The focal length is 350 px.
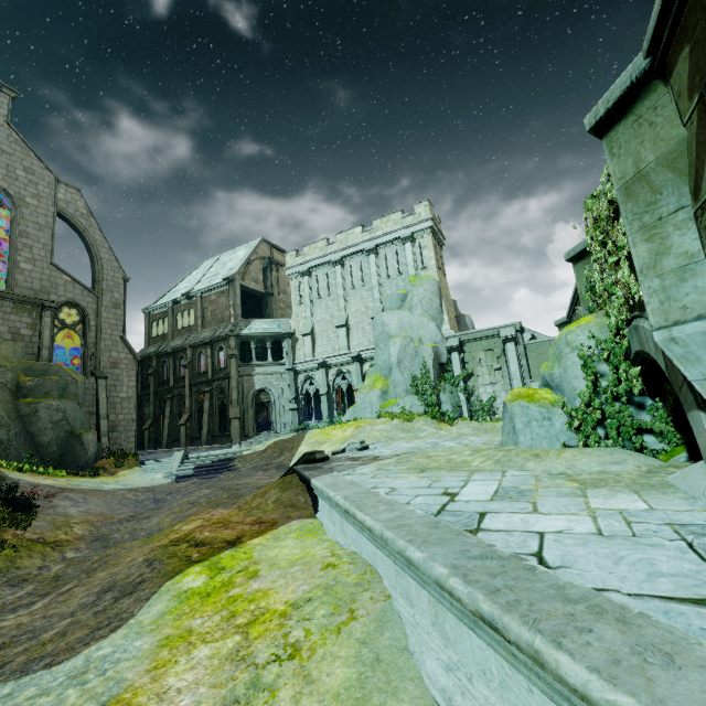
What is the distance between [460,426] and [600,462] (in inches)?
463

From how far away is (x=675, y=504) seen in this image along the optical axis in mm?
3838

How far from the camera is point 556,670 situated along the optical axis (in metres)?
1.71

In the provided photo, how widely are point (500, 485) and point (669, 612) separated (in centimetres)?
362

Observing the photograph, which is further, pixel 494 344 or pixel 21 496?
pixel 494 344

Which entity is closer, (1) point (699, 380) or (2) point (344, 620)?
(2) point (344, 620)

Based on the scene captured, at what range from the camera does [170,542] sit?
7.73 metres

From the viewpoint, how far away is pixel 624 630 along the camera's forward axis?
1.85m

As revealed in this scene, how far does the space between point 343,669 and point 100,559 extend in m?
8.28

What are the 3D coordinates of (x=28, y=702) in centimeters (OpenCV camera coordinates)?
(-330, 354, 358)

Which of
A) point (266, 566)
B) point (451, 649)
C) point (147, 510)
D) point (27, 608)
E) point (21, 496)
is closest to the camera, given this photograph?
point (451, 649)

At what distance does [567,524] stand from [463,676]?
5.75 feet

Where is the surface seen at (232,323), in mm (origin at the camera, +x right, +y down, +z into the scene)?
(-10741, -2600, 31391)

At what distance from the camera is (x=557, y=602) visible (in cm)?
216

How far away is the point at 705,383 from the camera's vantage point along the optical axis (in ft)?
12.9

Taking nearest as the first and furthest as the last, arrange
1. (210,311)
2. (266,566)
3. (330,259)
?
(266,566) → (330,259) → (210,311)

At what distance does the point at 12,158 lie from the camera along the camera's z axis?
75.8 feet

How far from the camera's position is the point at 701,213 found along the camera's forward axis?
12.2 ft

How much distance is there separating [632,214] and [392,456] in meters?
8.63

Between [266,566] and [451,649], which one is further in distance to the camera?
[266,566]

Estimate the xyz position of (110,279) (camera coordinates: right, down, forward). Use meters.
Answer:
(-18.67, -5.66, 27.22)

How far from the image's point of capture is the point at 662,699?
1417mm

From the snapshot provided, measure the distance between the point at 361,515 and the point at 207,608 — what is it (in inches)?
98.3
